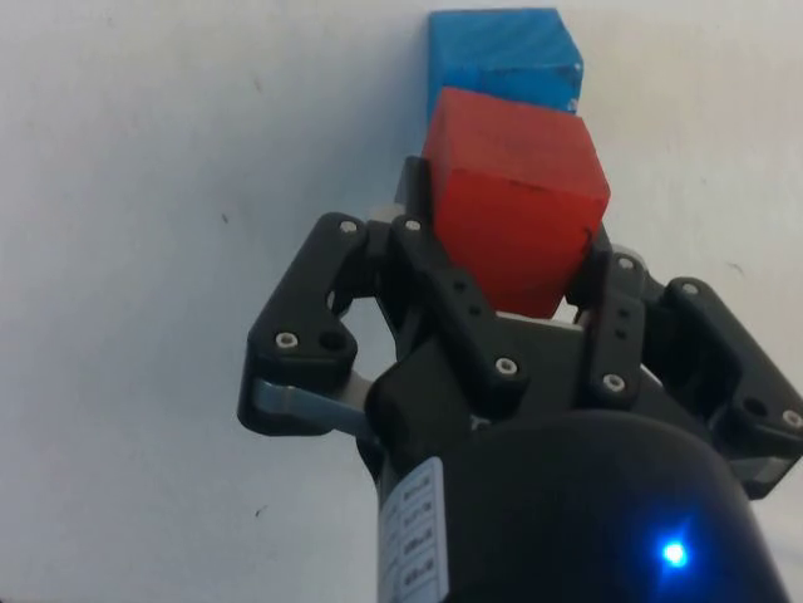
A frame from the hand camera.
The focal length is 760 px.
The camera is 299 millimetres above the table.
